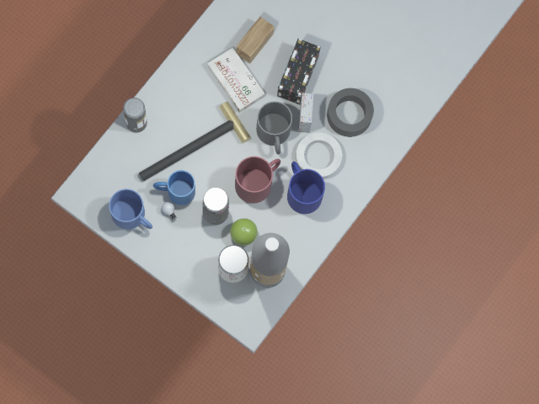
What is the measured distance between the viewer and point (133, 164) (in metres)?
3.837

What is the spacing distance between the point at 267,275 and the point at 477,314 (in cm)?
113.0

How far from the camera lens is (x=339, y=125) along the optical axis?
3829mm

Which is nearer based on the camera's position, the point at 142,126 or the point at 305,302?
the point at 142,126

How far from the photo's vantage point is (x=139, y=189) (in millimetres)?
3822

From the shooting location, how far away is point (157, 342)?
4499 mm

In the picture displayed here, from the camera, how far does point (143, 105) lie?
3736 millimetres

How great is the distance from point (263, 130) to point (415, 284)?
101.1 centimetres

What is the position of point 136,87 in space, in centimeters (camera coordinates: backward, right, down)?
(-468.1, -40.9, -34.9)

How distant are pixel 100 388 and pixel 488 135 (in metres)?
1.401

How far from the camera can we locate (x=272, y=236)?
11.621 feet

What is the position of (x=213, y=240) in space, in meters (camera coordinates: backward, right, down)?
(-3.798, -0.139, 0.095)

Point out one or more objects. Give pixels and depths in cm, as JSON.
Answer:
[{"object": "hammer", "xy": [201, 141], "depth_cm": 383.1}]

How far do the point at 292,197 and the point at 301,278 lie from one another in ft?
0.687

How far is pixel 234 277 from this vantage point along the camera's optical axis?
3.701 metres

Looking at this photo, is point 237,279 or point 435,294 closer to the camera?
point 237,279

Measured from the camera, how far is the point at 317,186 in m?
3.836
